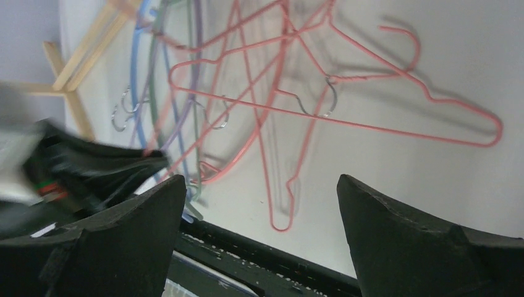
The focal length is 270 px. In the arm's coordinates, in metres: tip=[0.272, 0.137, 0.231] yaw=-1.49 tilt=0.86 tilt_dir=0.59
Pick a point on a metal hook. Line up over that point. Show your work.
Metal hook: at (326, 114)
Where the gripper would land: (347, 135)
Error right in the picture ≈ -0.029 m
Error up in the picture ≈ 0.026 m
Picture right, in the arm's axes = (cos(yaw), sin(yaw)) = (cos(-1.49), sin(-1.49)) = (0.081, -0.997)
Picture up, in the arm's axes = (-sin(yaw), cos(yaw)) = (0.997, 0.081)
Move = error right × picture right + error up × picture up = -0.029 × (0.081, -0.997) + 0.026 × (0.997, 0.081) = (0.024, 0.031) m
Target = tip + move = (0.272, 0.137) + (0.024, 0.031) = (0.296, 0.168) m
Length of the move = √(0.024² + 0.031²) = 0.039 m
Lined up before moving (within 0.02 m)? 0.039 ≥ 0.02, so no
